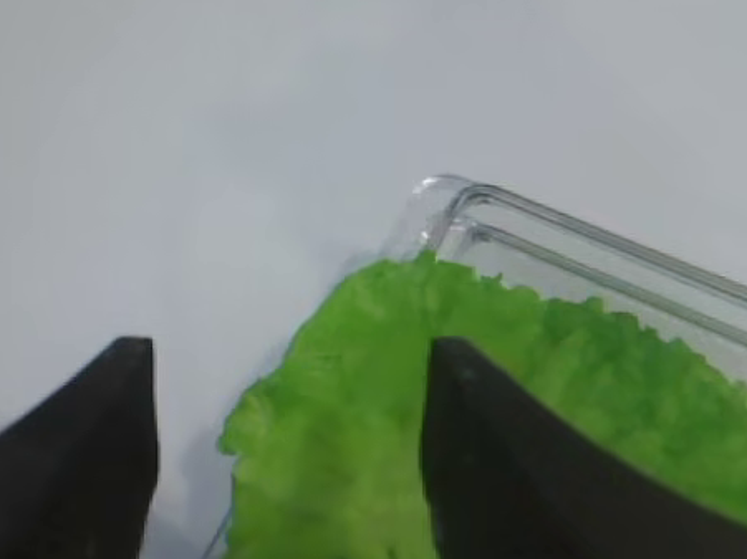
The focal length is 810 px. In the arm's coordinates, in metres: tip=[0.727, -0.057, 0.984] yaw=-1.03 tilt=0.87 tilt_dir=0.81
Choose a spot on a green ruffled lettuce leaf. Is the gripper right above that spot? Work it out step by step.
Green ruffled lettuce leaf: pixel (340, 487)
Spot straight below the gripper: (384, 475)
Gap right in the image ≈ -0.009 m
Gap up in the image ≈ -0.003 m
Image right, in the arm's axes = (cos(yaw), sin(yaw)) = (cos(-1.03), sin(-1.03)) = (0.515, -0.857)
Image up, in the arm's axes = (-sin(yaw), cos(yaw)) = (0.857, 0.515)
Move = gap right × image right + gap up × image up = -0.009 × (0.515, -0.857) + (-0.003) × (0.857, 0.515) = (-0.007, 0.006) m
New position = tip + move = (0.727, -0.057) + (-0.007, 0.006) = (0.720, -0.051) m
Distance to move = √((-0.007)² + 0.006²) = 0.009 m
Lined up (within 0.02 m)? 0.009 < 0.02, so yes
